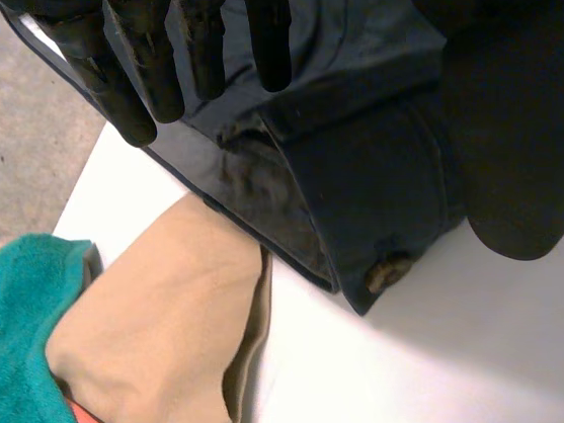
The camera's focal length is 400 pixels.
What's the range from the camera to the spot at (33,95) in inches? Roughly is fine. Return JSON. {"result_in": 22}
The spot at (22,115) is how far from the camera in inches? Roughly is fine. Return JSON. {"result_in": 22}
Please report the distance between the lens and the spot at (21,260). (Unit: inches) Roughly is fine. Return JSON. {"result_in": 13}
